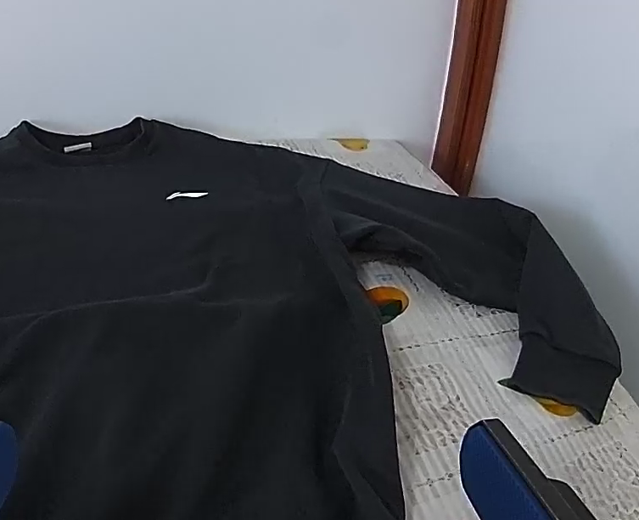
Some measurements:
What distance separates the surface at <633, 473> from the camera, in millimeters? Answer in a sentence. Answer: The range from the camera to the surface at <633, 473> is 340 mm.
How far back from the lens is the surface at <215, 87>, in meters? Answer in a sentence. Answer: The range from the camera to the surface at <215, 87> is 0.669 m.
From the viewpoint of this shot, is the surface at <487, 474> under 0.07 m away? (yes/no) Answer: no
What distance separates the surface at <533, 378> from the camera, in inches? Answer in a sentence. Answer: The surface at <533, 378> appears at a camera distance of 16.1 in.
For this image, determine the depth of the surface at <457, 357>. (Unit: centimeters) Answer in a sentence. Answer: The z-distance from the camera to the surface at <457, 357> is 43.3 cm.
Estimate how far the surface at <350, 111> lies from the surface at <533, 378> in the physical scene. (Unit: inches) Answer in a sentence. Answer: From the surface at <533, 378> to the surface at <350, 111> it is 19.0 in.
